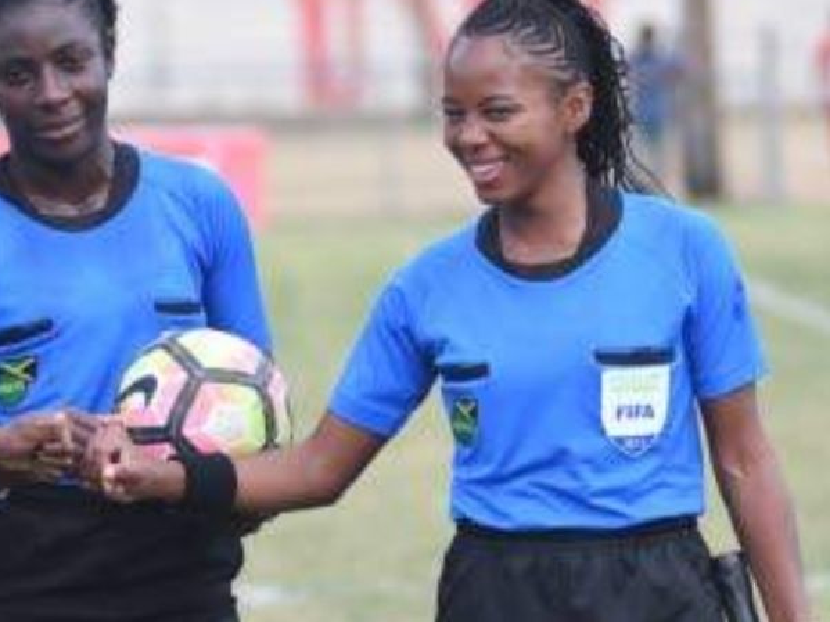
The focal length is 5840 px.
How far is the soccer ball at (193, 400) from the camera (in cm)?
973.0
